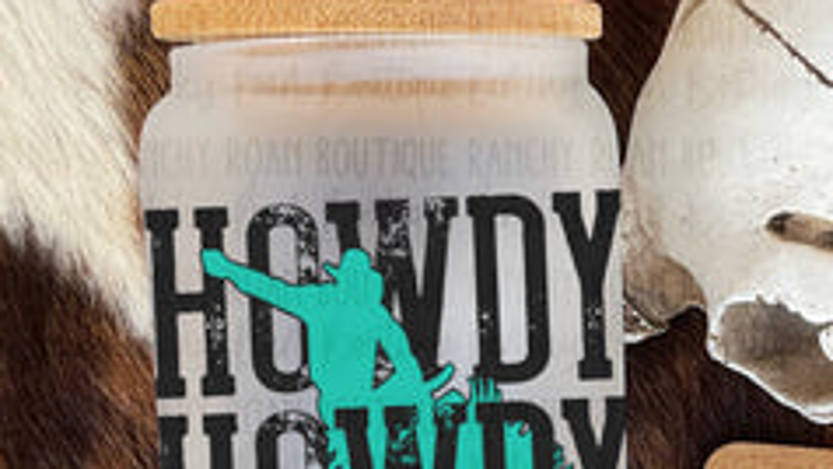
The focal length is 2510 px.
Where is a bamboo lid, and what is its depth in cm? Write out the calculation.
Location: (372, 15)
Edges: (152, 15), (600, 15)
Apparent span = 600 - 152 = 448 px
True span ≈ 6.4 cm
Depth = focal length × true span / apparent span = 2510 × 6.4 / 448 = 35.9 cm
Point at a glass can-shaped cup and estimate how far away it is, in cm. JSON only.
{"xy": [393, 467], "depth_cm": 37.4}
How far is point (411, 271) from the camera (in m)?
0.373
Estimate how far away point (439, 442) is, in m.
0.374
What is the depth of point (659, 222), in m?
0.375
